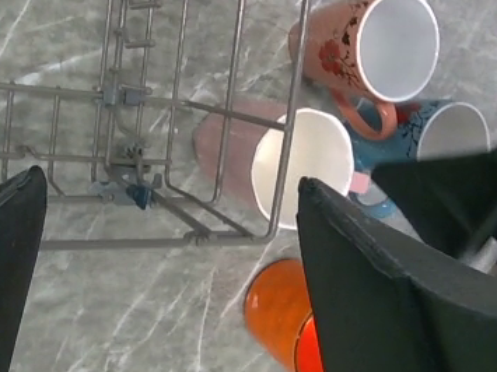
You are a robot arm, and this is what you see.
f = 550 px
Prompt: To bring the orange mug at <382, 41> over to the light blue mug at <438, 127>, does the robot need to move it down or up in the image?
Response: down

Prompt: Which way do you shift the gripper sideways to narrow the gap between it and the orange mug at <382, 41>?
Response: right

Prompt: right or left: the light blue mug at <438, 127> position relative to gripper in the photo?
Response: right

